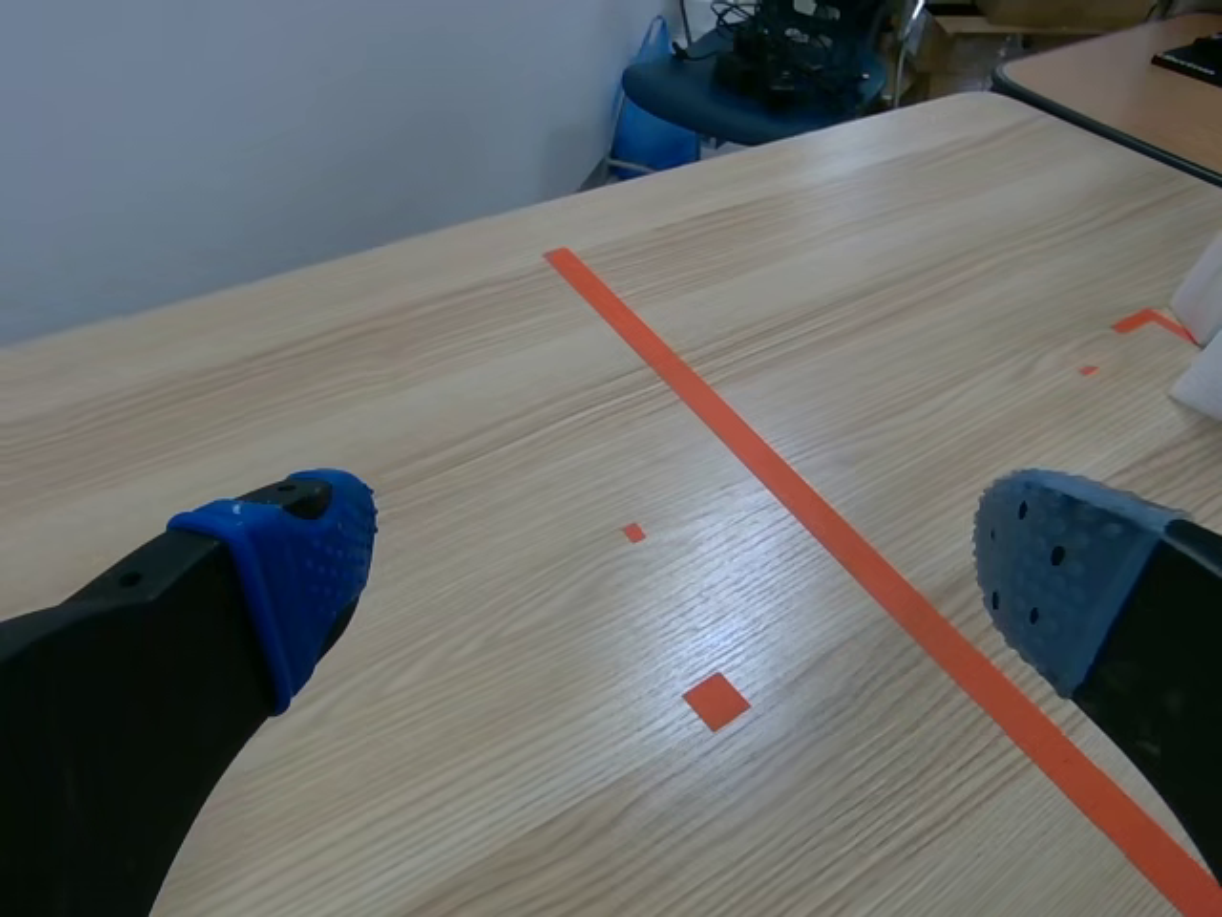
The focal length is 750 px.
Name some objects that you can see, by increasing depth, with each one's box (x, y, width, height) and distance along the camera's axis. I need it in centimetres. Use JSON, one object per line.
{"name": "brown desk", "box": [0, 94, 1222, 823], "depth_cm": 30.4}
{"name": "brown desk", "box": [995, 13, 227, 170], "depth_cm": 74.4}
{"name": "blue chair", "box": [622, 0, 264, 145], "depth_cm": 150.1}
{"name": "blue plastic bag", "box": [611, 15, 88, 165], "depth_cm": 171.0}
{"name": "cardboard box", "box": [905, 11, 50, 62], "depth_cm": 201.3}

